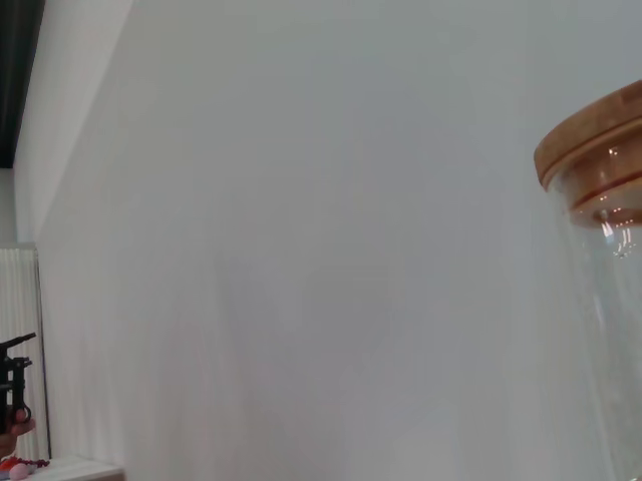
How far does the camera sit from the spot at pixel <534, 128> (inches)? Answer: about 17.5 inches
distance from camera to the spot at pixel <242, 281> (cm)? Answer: about 88.2 centimeters
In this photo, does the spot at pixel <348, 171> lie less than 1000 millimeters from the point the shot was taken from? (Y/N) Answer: Y
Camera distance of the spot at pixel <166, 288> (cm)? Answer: about 117.2 centimeters
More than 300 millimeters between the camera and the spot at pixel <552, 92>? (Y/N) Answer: Y
